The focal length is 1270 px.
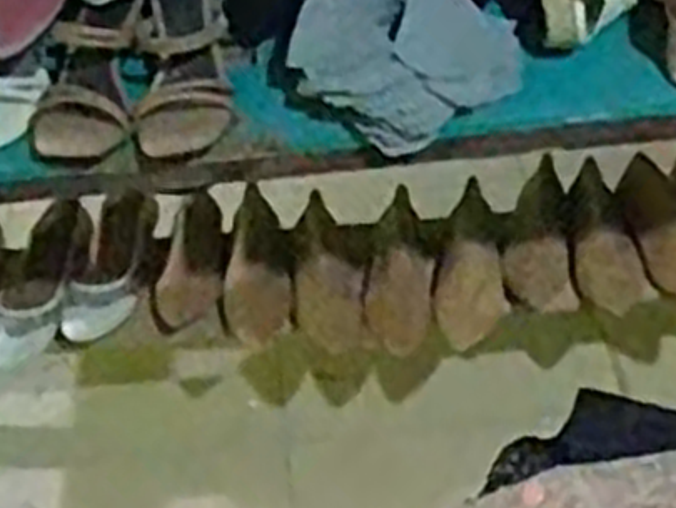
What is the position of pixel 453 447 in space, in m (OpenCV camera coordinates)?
(0.154, 0.258, 1.704)

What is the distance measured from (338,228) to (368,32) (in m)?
0.49

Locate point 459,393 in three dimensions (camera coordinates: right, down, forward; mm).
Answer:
(163, 187, 1708)

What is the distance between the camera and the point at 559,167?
157.2 cm

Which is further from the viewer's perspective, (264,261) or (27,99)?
(264,261)

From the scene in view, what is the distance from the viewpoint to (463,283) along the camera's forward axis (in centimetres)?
150.7

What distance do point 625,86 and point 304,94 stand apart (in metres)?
0.29

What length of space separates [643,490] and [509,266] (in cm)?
70.7

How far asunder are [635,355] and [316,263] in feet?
1.57

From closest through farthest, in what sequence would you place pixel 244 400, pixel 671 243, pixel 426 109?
pixel 426 109, pixel 671 243, pixel 244 400

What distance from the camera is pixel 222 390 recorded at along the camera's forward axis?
172.4 cm

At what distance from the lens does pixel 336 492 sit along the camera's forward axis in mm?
1680

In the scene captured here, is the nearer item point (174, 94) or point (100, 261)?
point (174, 94)

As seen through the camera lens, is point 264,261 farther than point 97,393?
No

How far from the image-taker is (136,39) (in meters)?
1.19

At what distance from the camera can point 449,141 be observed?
3.658 feet

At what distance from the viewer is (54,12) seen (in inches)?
45.84

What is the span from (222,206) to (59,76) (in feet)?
1.50

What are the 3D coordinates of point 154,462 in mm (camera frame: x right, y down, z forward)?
(-237, 268, 1631)

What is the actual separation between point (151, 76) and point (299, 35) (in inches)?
6.10

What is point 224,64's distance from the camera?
116.2 centimetres

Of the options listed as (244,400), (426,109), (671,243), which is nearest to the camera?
(426,109)

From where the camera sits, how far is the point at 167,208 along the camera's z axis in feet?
5.23
